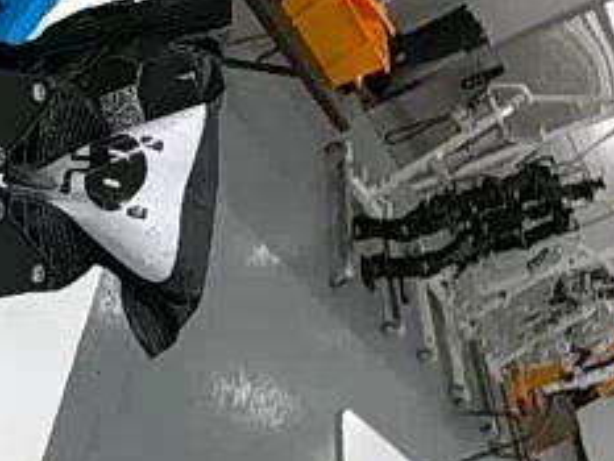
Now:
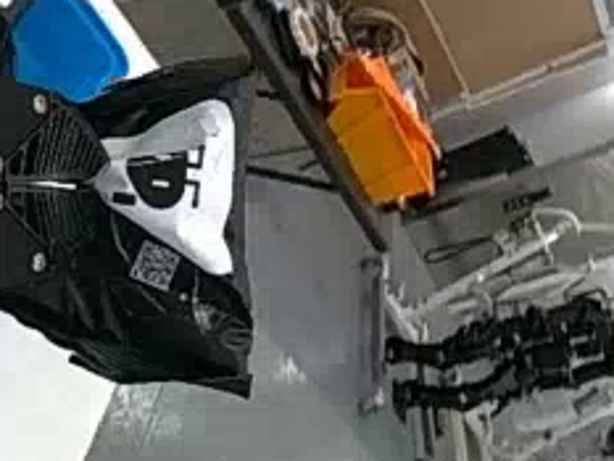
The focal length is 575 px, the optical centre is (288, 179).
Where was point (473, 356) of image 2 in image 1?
[433, 228]
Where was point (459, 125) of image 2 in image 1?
[416, 4]
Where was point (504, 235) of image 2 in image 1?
[462, 112]
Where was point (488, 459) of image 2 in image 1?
[450, 319]
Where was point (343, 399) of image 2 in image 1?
[315, 275]
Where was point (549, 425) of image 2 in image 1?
[505, 286]
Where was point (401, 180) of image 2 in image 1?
[359, 60]
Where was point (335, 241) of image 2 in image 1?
[299, 129]
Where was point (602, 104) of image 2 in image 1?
out of view
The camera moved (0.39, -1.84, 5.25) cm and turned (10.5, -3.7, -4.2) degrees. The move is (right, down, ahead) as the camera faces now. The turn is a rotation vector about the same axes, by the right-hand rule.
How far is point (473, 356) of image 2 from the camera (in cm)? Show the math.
Match in image 1: (433, 228)
Lens distortion: small
Corrected for the turn = (433, 228) rotated by (-10.5, 3.7, 4.2) degrees = (471, 352)
Shift in y = 352 - 356 = -4 px, too small to triangulate
Depth by eye ≈ 285.6 cm
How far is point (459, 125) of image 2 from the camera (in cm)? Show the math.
Match in image 1: (416, 4)
Lens distortion: small
Corrected for the turn = (416, 4) rotated by (-10.5, 3.7, 4.2) degrees = (459, 123)
Shift in y = 123 - 125 = -2 px, too small to triangulate
Depth by eye ≈ 496.1 cm
